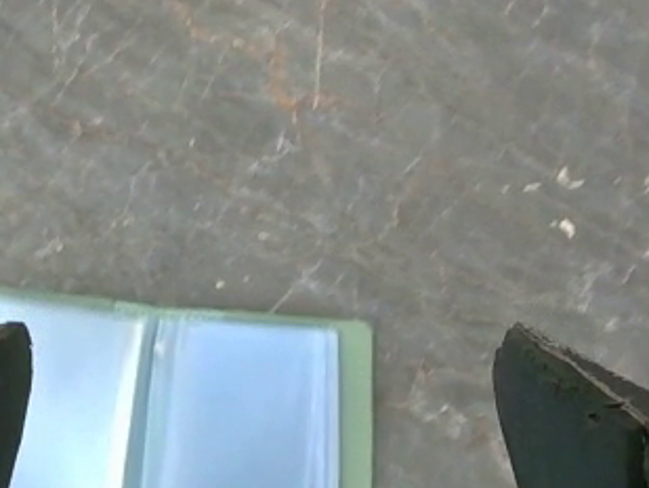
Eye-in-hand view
How far are pixel (295, 310) and pixel (440, 465) from each other? [centimeters] Leave out the unit.
Answer: 8.1
At what distance from the camera does pixel (536, 202) appear? [centimeters] Leave out the unit.
Answer: 36.9
How far is pixel (250, 234) from where the picture was taken? [centimeters] Leave out the unit.
Answer: 33.3
how far away is pixel (269, 93) from pixel (150, 89)
[centimeters] Leave out the unit.
Answer: 5.2
